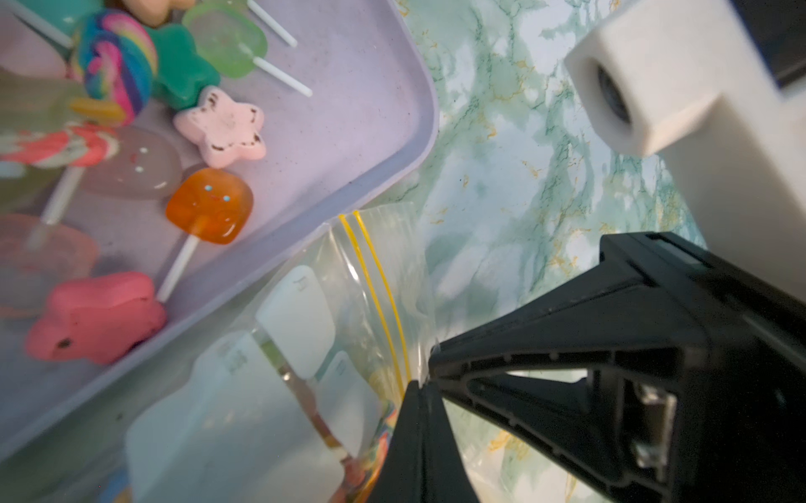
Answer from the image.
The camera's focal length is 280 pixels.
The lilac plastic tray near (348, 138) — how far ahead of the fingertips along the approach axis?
The lilac plastic tray near (348, 138) is 65 mm ahead.
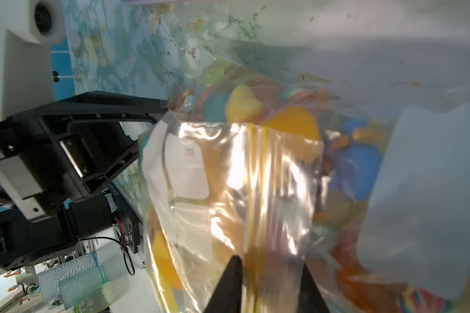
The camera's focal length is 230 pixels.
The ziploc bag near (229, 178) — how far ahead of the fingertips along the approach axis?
The ziploc bag near (229, 178) is 14 mm ahead.
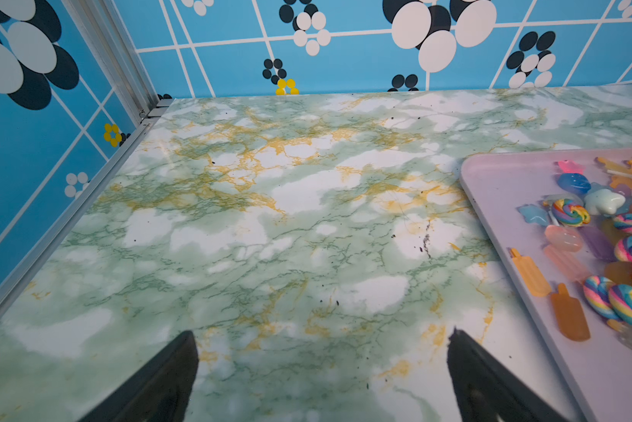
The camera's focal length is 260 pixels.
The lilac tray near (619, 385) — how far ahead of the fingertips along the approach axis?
The lilac tray near (619, 385) is 24 mm ahead.
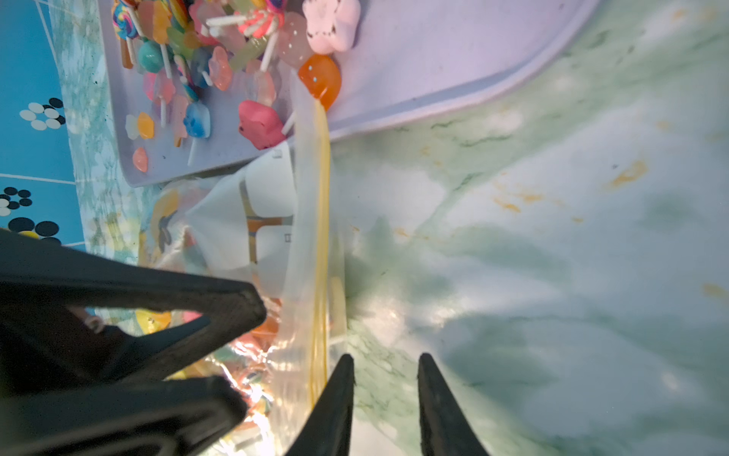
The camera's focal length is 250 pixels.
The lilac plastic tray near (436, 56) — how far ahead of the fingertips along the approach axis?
The lilac plastic tray near (436, 56) is 43 mm ahead.
